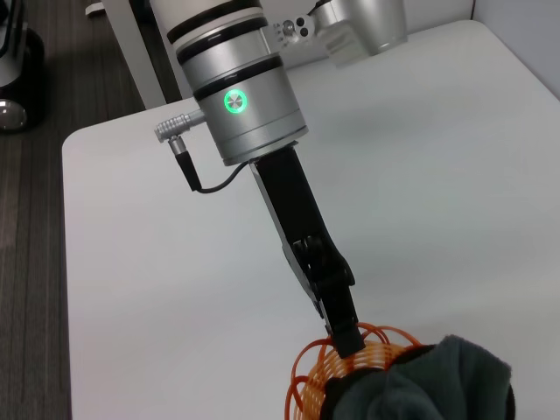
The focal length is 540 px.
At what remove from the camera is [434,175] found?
0.498 meters

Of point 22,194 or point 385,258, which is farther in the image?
point 22,194

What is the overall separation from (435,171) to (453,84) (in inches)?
4.13

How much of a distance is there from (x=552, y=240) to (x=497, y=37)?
252 mm

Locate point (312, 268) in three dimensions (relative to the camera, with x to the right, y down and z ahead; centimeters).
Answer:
(2.4, 3.2, 27.4)

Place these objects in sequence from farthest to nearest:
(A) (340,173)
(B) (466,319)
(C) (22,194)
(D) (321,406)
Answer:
(C) (22,194) > (A) (340,173) > (B) (466,319) > (D) (321,406)

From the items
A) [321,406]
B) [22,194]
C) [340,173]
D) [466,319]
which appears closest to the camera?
[321,406]

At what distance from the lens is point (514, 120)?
51.5 cm

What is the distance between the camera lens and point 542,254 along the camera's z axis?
1.478ft

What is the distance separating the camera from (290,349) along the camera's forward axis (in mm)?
442

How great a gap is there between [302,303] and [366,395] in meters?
0.187

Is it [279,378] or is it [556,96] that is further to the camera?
[556,96]

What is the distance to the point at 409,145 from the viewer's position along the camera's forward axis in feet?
1.696

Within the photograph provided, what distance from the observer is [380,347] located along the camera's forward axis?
1.006 ft

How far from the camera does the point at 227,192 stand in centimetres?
51.8

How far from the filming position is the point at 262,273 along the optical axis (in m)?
0.475

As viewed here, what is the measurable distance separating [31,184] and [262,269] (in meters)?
0.920

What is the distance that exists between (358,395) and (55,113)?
1242 mm

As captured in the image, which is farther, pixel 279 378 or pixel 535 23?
pixel 535 23

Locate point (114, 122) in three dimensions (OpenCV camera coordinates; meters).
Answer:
(-0.164, -0.090, 0.591)

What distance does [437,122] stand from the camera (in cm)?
52.5

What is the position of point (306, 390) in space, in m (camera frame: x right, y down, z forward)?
(0.023, 0.103, 0.301)

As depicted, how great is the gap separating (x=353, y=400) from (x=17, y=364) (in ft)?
3.038
